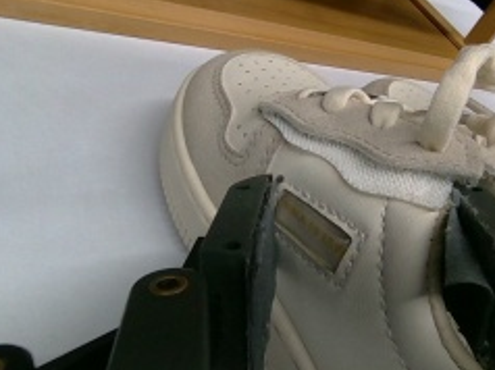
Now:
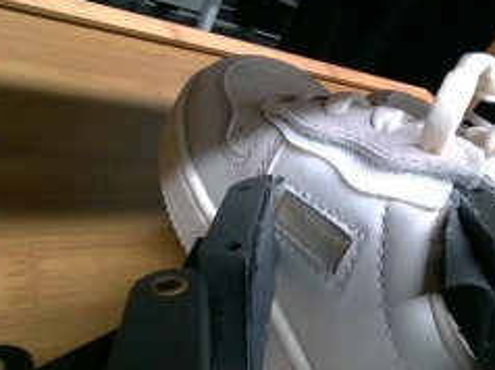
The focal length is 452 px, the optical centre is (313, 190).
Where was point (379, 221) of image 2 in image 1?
moved
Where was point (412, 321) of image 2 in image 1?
moved
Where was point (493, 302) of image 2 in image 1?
on the gripper
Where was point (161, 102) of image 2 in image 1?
out of view
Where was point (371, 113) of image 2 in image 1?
moved
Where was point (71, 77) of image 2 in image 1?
out of view
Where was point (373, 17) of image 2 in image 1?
out of view
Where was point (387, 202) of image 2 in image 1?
moved
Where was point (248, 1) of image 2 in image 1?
out of view
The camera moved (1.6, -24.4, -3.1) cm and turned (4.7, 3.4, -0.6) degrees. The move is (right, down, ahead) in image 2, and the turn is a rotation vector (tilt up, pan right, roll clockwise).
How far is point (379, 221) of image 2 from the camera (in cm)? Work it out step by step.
In image 1: it moved, so can't triangulate
Depth ≈ 9.3 cm
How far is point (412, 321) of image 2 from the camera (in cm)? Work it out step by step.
In image 1: it moved, so can't triangulate
Depth ≈ 8.5 cm
